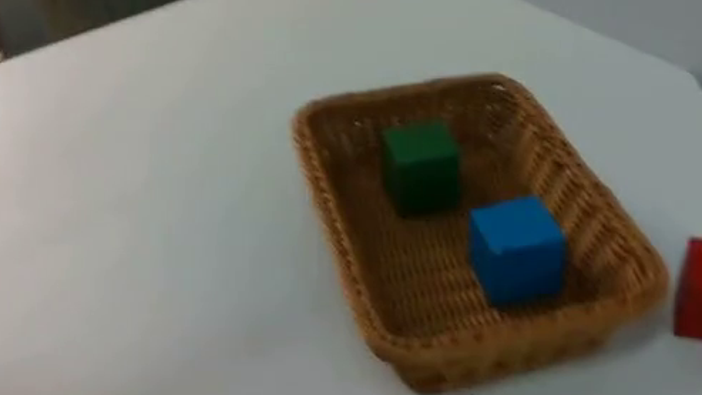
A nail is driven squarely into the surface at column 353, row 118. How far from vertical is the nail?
about 76 degrees
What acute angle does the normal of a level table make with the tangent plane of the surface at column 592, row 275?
about 18 degrees
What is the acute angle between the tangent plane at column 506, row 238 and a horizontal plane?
about 1 degree
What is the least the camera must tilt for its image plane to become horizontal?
about 52 degrees
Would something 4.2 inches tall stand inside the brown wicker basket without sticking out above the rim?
no
